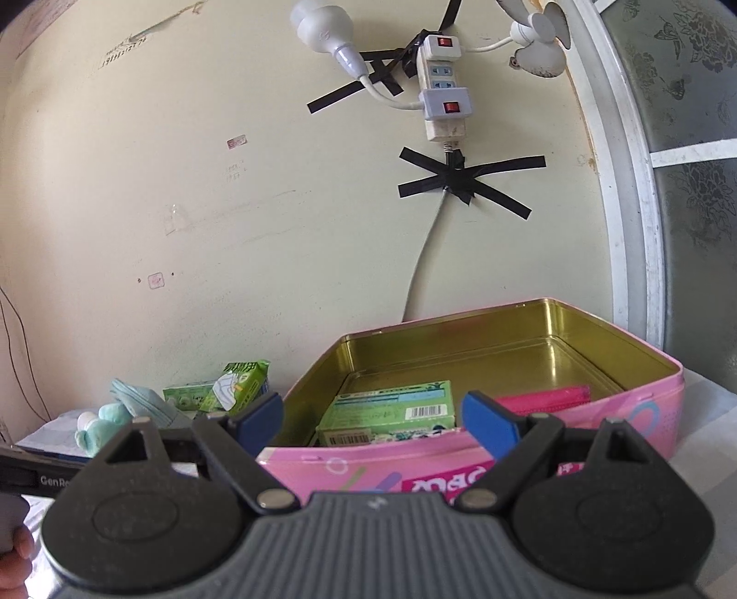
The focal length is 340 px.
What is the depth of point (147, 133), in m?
0.423
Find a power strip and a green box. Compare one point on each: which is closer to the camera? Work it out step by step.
Power strip: at (443, 92), depth ≈ 36.3 cm
Green box: at (392, 413), depth ≈ 30.0 cm
Comparison: 30.0 < 36.3
Closer to the camera: green box
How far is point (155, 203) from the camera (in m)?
0.452
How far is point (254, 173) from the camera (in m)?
0.448
